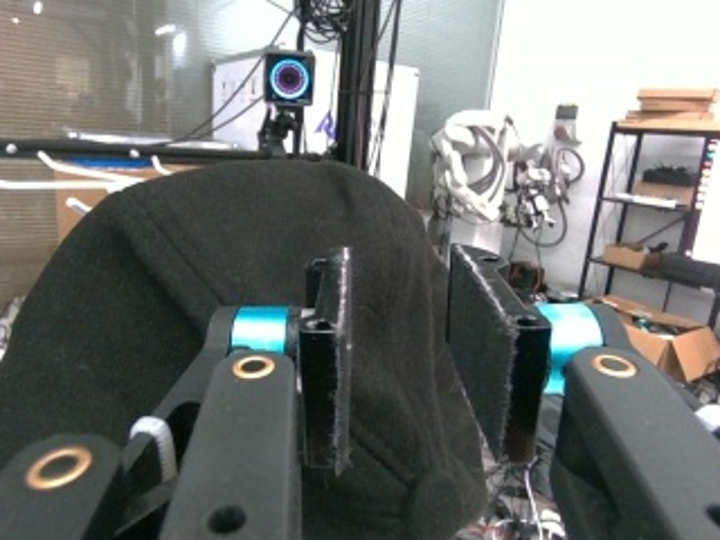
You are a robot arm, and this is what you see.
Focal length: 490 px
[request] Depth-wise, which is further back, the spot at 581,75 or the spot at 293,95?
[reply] That would be the spot at 581,75.
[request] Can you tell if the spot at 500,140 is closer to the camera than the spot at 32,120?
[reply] nope
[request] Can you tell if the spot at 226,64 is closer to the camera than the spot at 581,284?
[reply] yep
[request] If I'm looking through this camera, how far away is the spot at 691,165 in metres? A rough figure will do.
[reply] It's 2.6 metres away.
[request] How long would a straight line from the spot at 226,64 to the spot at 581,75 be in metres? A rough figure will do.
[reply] roughly 2.1 metres
